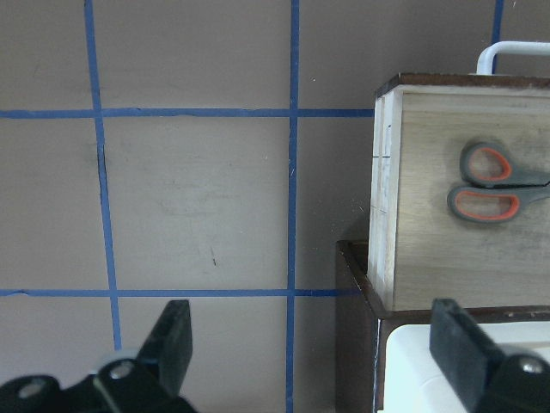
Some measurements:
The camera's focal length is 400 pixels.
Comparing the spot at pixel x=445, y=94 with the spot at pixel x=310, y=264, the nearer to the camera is the spot at pixel x=445, y=94.
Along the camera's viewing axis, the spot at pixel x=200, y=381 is 56 centimetres out.
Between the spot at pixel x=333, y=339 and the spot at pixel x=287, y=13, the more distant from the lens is the spot at pixel x=333, y=339.
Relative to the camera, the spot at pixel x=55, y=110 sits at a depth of 49 centimetres.
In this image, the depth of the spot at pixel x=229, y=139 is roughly 50 centimetres.
